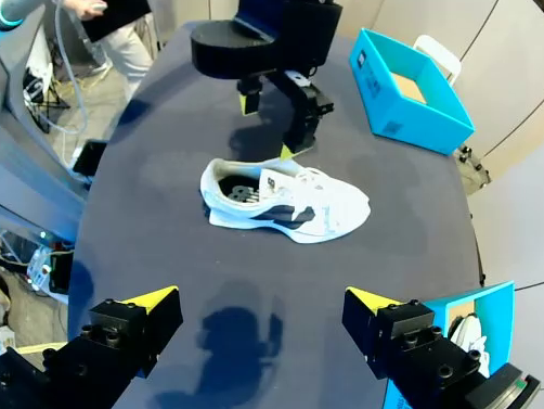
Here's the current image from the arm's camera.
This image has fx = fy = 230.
- measured depth of the spot at (249, 341): 322 mm
- measured depth of the spot at (247, 371): 300 mm
- measured depth of the spot at (360, 106): 557 mm
- measured depth of the spot at (360, 49): 556 mm
- measured depth of the spot at (247, 177): 368 mm
- measured depth of the spot at (129, 270): 336 mm
